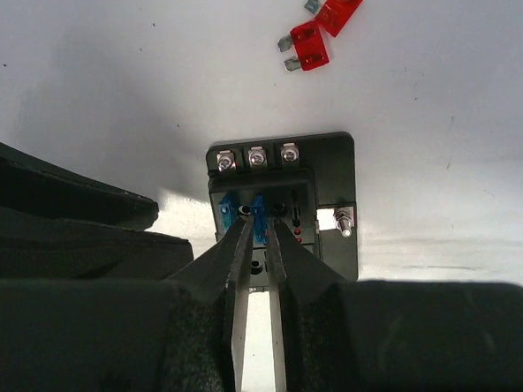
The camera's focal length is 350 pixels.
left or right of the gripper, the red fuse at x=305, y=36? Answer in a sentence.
It's right for the red fuse at x=305, y=36.
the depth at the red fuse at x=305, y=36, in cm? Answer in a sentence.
The red fuse at x=305, y=36 sits about 14.7 cm away.
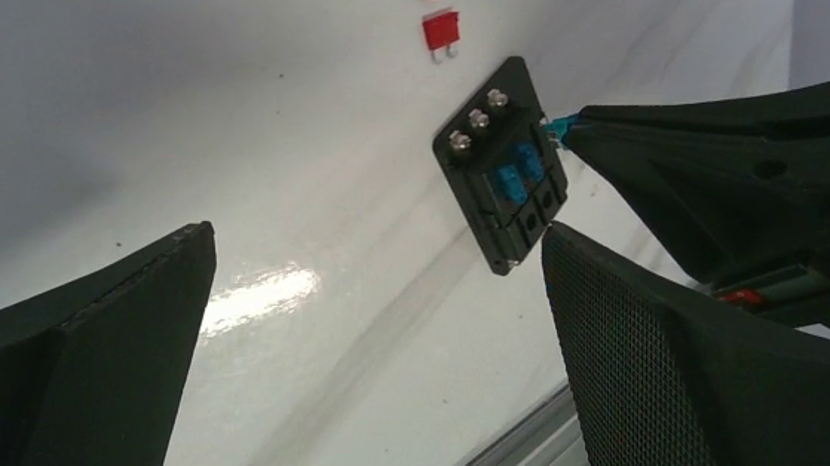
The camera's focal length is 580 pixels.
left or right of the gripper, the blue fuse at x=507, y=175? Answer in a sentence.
It's right for the blue fuse at x=507, y=175.
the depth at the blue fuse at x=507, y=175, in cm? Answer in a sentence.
The blue fuse at x=507, y=175 sits about 24.6 cm away.
